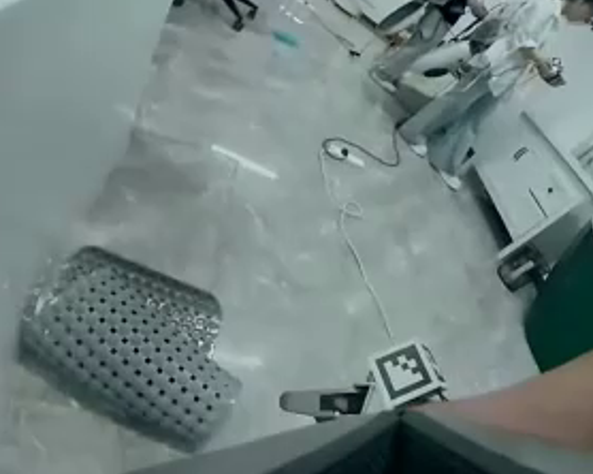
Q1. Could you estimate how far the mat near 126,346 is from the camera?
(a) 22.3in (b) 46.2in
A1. a

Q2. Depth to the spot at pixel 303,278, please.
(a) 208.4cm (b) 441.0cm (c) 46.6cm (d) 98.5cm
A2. d

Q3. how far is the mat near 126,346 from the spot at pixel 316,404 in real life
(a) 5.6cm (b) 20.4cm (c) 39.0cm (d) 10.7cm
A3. c

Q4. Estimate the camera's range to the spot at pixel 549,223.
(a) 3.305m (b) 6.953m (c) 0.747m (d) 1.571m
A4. d

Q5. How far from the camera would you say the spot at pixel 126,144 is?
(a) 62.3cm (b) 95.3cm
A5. b

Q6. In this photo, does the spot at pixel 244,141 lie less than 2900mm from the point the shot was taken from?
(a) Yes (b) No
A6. a

